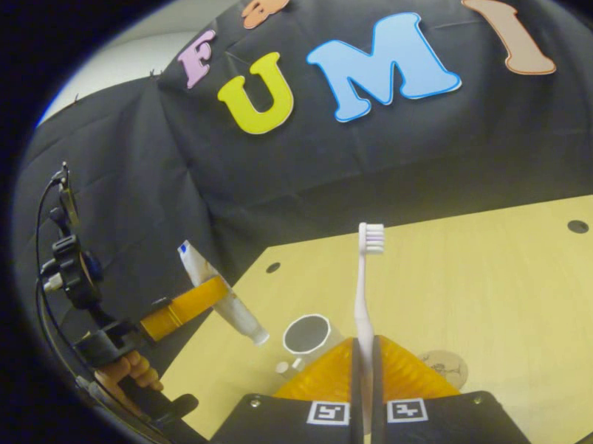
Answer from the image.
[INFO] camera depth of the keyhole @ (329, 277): keyhole not found
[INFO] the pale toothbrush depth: 13.0cm
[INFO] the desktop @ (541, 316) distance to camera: 16.6cm
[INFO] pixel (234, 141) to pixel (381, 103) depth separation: 38.4cm
